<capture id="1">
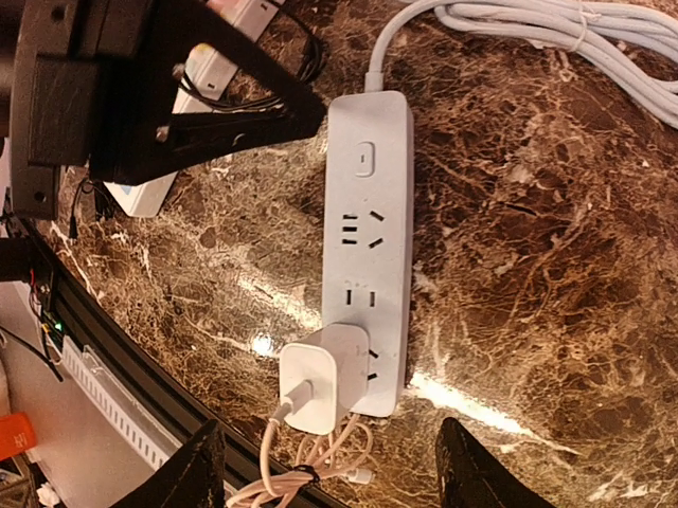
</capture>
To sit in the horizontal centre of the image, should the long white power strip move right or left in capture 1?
right
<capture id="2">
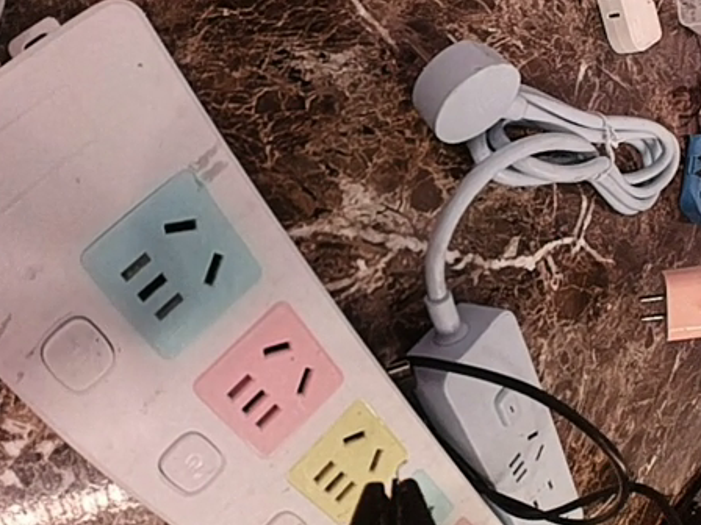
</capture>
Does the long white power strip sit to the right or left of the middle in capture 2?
left
